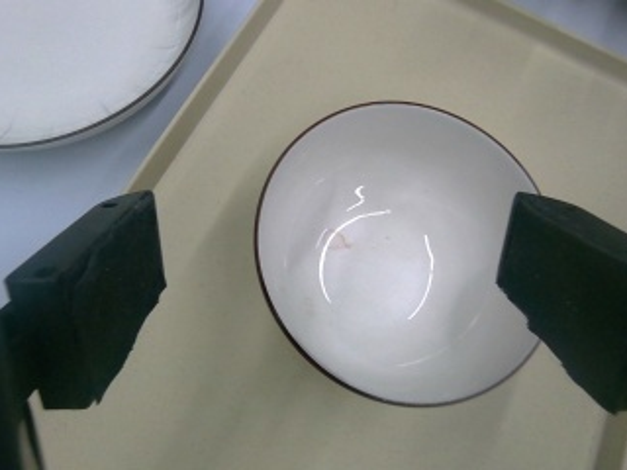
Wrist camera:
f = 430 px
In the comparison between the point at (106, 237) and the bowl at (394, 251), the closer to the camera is the point at (106, 237).
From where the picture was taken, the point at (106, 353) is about 7.3 cm away.
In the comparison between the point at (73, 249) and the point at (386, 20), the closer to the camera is the point at (73, 249).
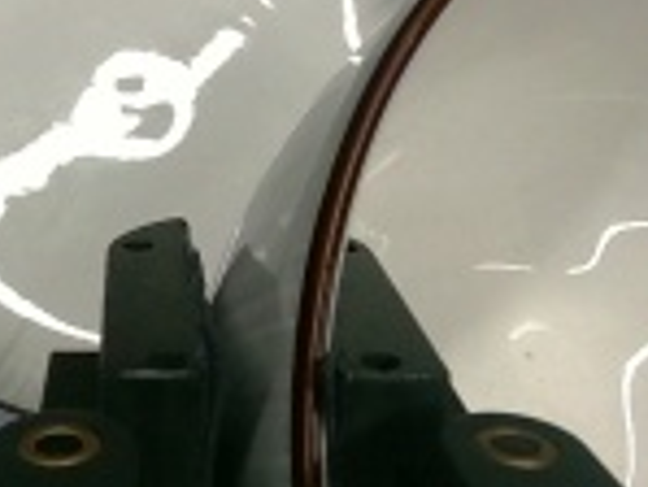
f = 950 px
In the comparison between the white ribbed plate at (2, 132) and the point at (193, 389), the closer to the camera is the point at (193, 389).
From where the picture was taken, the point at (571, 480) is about 7.1 cm away.
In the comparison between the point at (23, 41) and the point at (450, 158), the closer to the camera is the point at (450, 158).
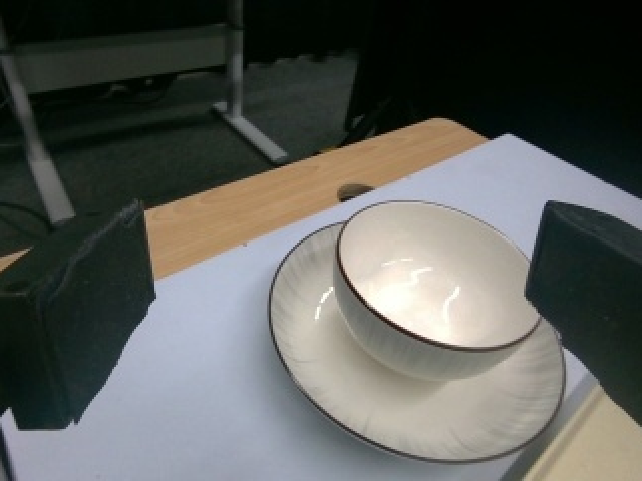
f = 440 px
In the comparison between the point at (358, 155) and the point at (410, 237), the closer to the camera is the point at (410, 237).
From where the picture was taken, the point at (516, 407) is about 24.8 cm away.
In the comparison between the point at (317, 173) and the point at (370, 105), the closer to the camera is the point at (317, 173).
